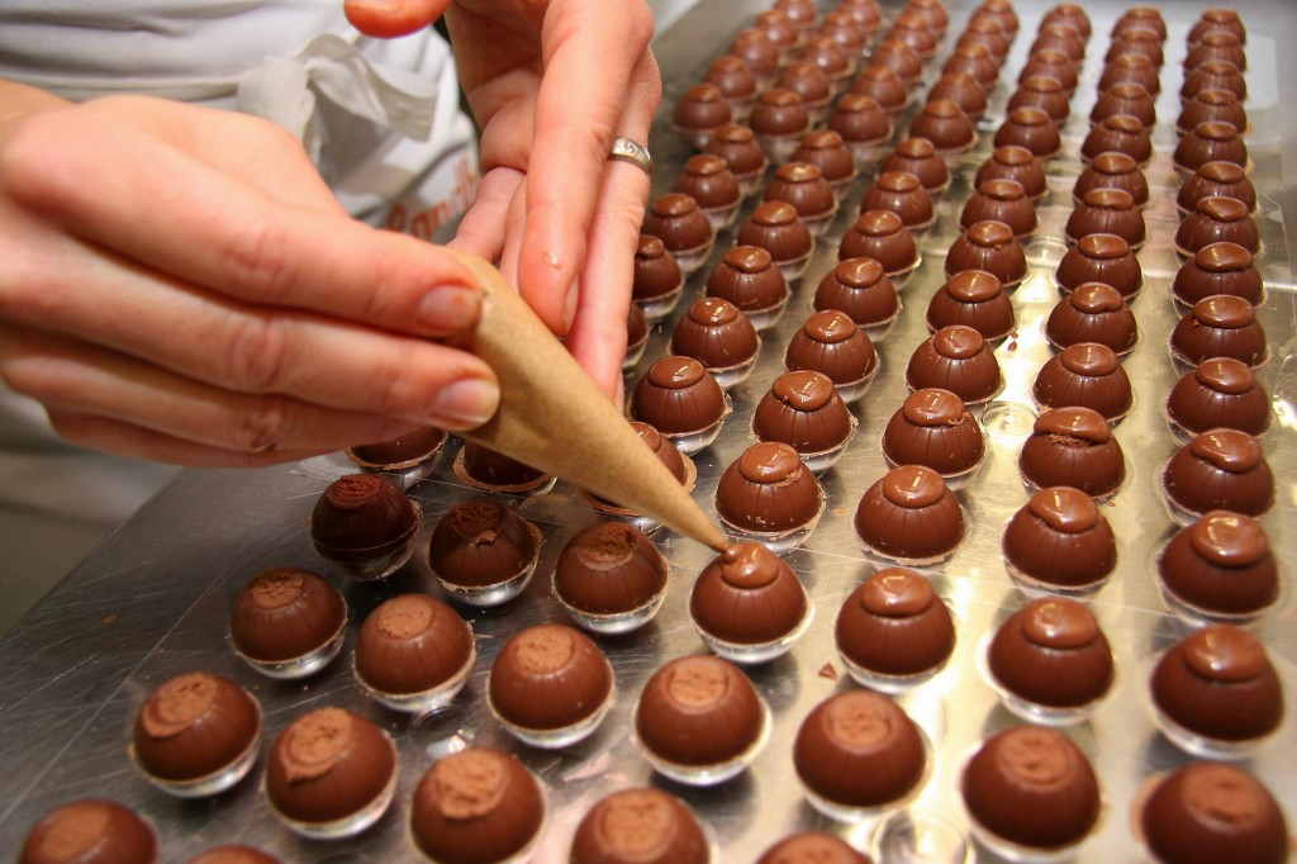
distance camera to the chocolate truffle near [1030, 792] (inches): 11.6
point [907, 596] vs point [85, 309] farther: point [907, 596]
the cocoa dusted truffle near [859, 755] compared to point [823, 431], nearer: cocoa dusted truffle near [859, 755]
